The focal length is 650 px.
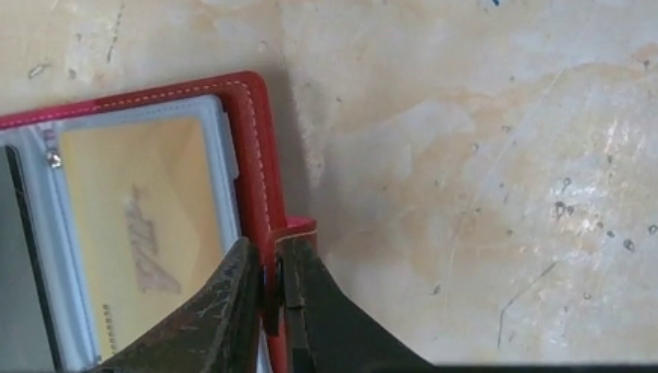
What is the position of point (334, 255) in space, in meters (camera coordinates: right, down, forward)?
(0.001, 0.021, 0.200)

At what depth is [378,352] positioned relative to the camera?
85 mm

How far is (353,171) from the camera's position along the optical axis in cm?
19.4

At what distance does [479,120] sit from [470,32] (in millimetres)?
24

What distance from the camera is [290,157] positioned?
196 mm

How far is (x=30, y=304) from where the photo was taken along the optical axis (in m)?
0.200

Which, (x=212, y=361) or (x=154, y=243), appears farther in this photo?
(x=154, y=243)

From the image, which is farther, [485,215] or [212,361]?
[485,215]

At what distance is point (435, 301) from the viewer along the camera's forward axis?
0.198 meters

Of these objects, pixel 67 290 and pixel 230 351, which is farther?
pixel 67 290

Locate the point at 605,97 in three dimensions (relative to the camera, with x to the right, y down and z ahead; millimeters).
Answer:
(74, -24, 179)

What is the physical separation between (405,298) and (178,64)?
99 mm

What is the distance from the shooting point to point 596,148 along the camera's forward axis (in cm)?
18.2

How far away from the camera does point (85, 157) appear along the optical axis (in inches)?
7.28

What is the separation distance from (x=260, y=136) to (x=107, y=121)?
44 millimetres

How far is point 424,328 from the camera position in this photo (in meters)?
0.201

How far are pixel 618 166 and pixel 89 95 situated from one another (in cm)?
15.8

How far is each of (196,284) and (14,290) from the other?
0.202 feet

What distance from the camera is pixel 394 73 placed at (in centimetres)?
18.7

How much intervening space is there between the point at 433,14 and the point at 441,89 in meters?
0.021

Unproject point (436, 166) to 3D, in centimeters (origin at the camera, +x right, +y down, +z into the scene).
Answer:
(3.1, -0.6, 19.0)
